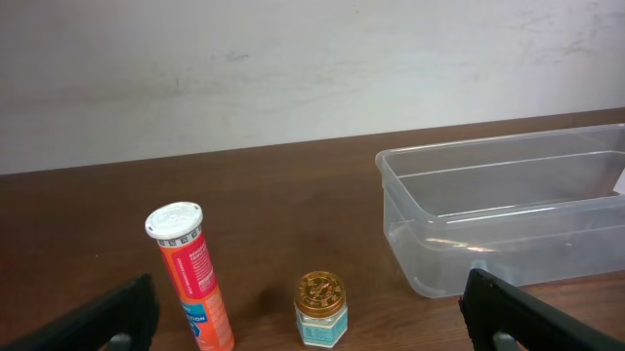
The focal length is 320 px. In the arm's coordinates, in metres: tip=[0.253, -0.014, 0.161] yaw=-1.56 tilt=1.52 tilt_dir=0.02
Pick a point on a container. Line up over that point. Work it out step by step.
Container: pixel (508, 211)
Going straight down, the gripper lands: below the picture
Gap right in the picture ≈ 0.153 m
Gap up in the picture ≈ 0.141 m
Picture right, in the arm's axes = (cos(yaw), sin(yaw)) = (cos(-1.56), sin(-1.56)) = (0.011, -1.000)
Picture up, in the arm's axes = (-sin(yaw), cos(yaw)) = (1.000, 0.011)
Move = gap right × picture right + gap up × picture up = 0.153 × (0.011, -1.000) + 0.141 × (1.000, 0.011) = (0.143, -0.151) m
New position = tip + move = (0.253, -0.014) + (0.143, -0.151) = (0.396, -0.165) m
Length of the move = √(0.143² + (-0.151)²) = 0.208 m
Lined up before moving (within 0.02 m)? 0.208 ≥ 0.02, so no
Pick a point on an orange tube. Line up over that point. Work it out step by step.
Orange tube: pixel (191, 278)
Going straight down, the gripper lands: below the picture
Gap right in the picture ≈ -0.084 m
Gap up in the picture ≈ 0.082 m
Picture right, in the arm's axes = (cos(yaw), sin(yaw)) = (cos(-1.56), sin(-1.56)) = (0.011, -1.000)
Picture up, in the arm's axes = (-sin(yaw), cos(yaw)) = (1.000, 0.011)
Move = gap right × picture right + gap up × picture up = -0.084 × (0.011, -1.000) + 0.082 × (1.000, 0.011) = (0.081, 0.085) m
New position = tip + move = (0.253, -0.014) + (0.081, 0.085) = (0.334, 0.071) m
Length of the move = √(0.081² + 0.085²) = 0.117 m
Lined up before moving (within 0.02 m)? 0.117 ≥ 0.02, so no
